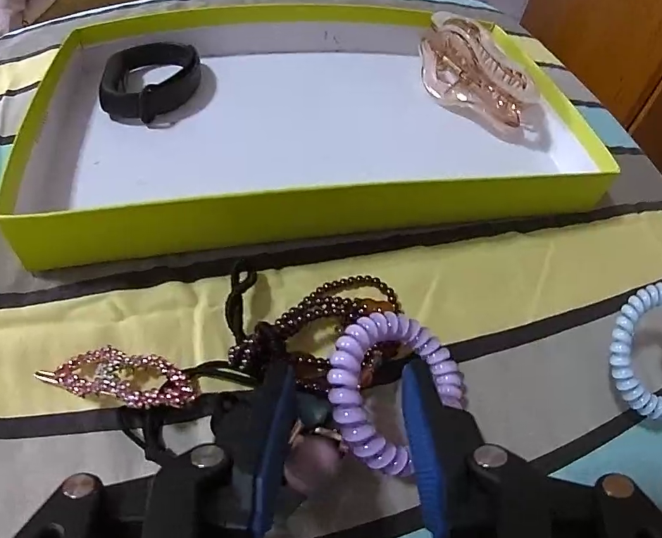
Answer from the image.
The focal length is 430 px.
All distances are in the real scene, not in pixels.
### Based on this photo, what's the distance between point (158, 291) and point (652, 348)? Roughly is fine. Spell it out.
twenty-two centimetres

### Which lies at a shorter distance from the camera: point (356, 140) or point (202, 255)?
point (202, 255)

### How far back from the lens is point (168, 25)? Roughly is fine. Spell it out.
twenty-one centimetres

### Can you tell how far point (388, 452) is from the camera? Roughly is fine. Spell it out.
eleven centimetres

### Camera distance of point (168, 89)? Roughly is fine. Spell it out.
nineteen centimetres

